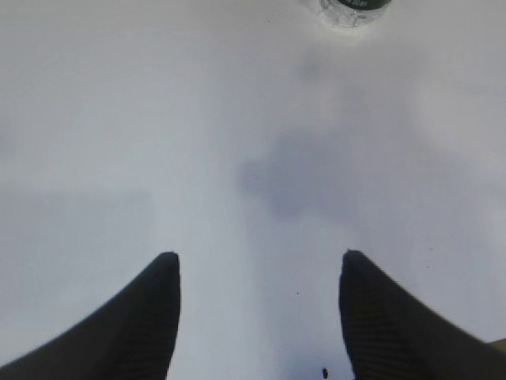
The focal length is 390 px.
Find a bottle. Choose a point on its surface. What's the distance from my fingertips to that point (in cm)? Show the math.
Where the fingertips would meet: at (260, 279), depth: about 12.0 cm
Bottle: at (350, 13), depth: about 30.4 cm
Forward = object depth - fingertip depth = 30.4 - 12.0 = 18.4 cm
Right of the fingertips: about 7.3 cm
Down from the fingertips: about -15.8 cm
Distance = sqrt(forward^2 + right^2 + down^2) = sqrt(18.4^2 + 7.3^2 + (-15.8)^2) = 25.3 cm
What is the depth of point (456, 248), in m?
0.295
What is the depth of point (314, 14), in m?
0.325
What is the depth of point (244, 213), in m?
0.288
